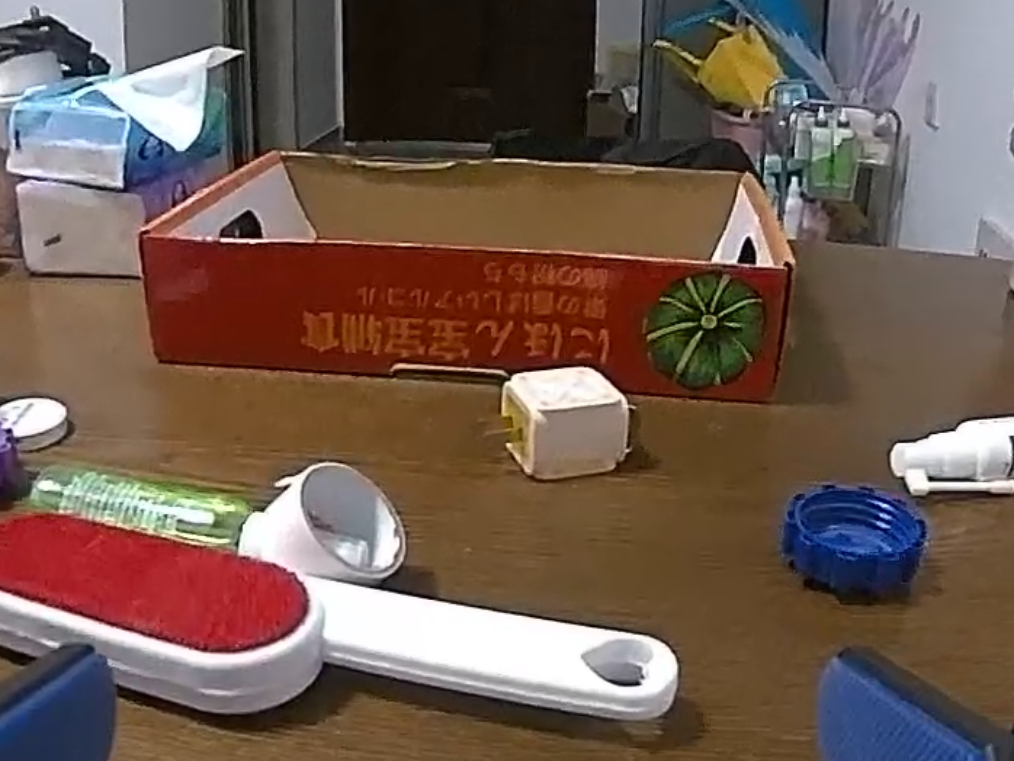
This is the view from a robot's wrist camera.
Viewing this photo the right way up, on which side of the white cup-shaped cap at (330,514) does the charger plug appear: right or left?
right
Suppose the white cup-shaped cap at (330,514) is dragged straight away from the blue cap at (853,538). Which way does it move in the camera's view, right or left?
left
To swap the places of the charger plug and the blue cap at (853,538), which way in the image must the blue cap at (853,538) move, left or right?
left
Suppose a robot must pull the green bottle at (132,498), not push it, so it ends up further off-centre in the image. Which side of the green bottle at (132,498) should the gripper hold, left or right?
left
